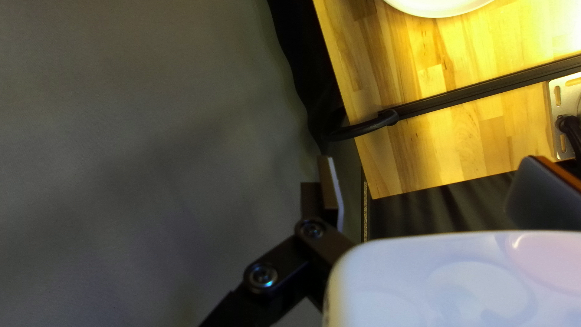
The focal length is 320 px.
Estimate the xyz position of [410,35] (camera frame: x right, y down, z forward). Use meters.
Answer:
(0.163, -0.174, 0.436)

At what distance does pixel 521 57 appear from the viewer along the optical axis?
0.430 meters

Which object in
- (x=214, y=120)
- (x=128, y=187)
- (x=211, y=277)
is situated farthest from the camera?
(x=214, y=120)

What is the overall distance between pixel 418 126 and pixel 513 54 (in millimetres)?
148

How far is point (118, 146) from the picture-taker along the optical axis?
0.810 feet

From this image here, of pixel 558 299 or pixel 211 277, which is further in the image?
pixel 211 277

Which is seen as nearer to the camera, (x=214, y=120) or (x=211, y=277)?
(x=211, y=277)

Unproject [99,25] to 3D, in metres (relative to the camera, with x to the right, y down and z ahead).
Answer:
(-0.149, -0.109, 0.254)

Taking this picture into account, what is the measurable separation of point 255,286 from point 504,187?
52.2 cm

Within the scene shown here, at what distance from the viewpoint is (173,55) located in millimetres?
311

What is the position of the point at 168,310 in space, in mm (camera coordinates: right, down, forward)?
(-94, 113, 252)

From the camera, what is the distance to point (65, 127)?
0.219m

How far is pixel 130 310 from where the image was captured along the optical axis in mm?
228

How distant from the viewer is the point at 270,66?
17.95 inches

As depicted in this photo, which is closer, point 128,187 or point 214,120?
point 128,187

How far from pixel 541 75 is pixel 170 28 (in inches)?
18.43

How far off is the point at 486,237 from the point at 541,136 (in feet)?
1.672

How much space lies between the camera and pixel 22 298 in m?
0.181

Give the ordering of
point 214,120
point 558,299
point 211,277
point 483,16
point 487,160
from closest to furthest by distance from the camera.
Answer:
point 558,299
point 211,277
point 214,120
point 483,16
point 487,160

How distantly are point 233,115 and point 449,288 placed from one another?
32.7cm

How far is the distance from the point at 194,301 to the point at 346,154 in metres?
0.333

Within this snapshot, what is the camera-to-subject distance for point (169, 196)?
0.276 metres

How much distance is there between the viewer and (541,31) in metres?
0.415
